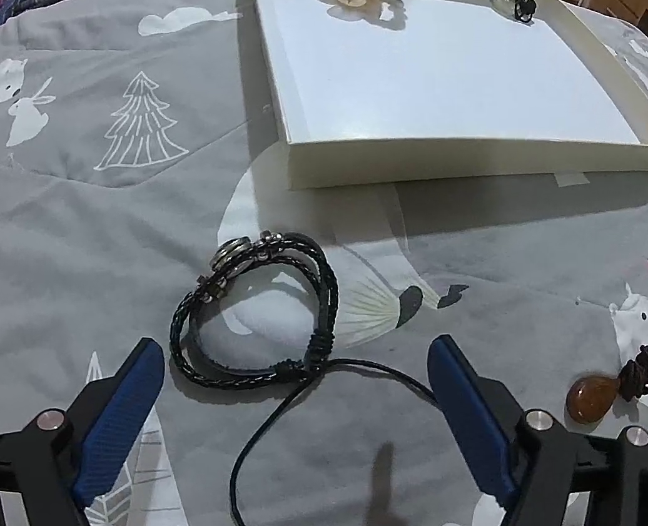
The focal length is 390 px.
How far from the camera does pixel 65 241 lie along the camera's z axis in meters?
0.16

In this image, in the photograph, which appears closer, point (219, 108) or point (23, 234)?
point (23, 234)

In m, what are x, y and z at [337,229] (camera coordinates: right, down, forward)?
(0.006, -0.015, 0.176)

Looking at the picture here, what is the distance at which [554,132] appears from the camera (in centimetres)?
22.8

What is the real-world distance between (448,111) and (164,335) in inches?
7.98

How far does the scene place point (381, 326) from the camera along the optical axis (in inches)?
6.28

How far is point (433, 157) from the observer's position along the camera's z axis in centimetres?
17.4

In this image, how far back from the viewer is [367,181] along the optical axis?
0.18 m

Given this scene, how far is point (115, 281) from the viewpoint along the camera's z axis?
153mm

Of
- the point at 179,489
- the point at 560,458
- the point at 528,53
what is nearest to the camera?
the point at 560,458

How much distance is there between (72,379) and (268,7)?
285 millimetres

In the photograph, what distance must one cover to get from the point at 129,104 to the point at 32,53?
0.481ft

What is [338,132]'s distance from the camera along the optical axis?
20.1 cm

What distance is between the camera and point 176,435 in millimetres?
131

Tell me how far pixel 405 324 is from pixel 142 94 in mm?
197

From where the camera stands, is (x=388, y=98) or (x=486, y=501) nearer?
(x=486, y=501)

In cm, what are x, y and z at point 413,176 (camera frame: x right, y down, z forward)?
(4.5, -4.3, 18.7)

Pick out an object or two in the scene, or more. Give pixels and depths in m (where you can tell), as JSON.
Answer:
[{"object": "black braided leather bracelet", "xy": [254, 321]}, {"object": "shallow white cardboard tray", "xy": [482, 154], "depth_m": 0.178}, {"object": "grey quilt", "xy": [57, 217], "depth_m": 0.161}]
